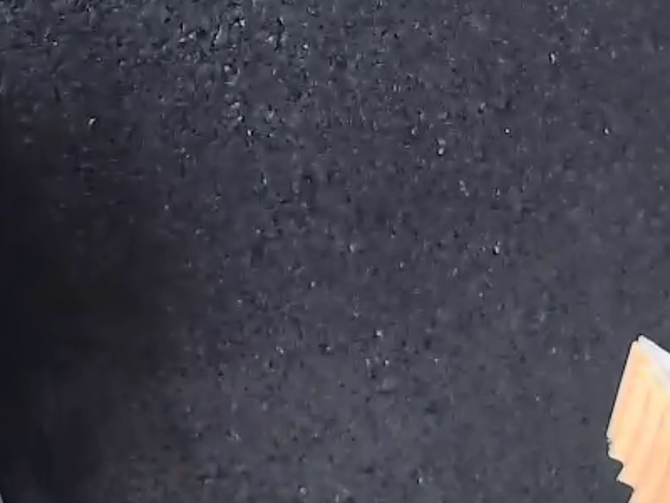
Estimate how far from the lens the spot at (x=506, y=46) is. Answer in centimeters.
14.2 cm.
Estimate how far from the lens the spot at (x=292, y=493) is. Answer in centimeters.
15.2 cm.
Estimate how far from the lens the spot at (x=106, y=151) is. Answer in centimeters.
13.5 cm.
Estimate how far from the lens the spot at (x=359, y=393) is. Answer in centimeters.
15.0 cm.
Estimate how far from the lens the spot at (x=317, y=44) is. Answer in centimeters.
13.7 cm.
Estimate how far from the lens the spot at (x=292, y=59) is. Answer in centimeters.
13.7 cm.
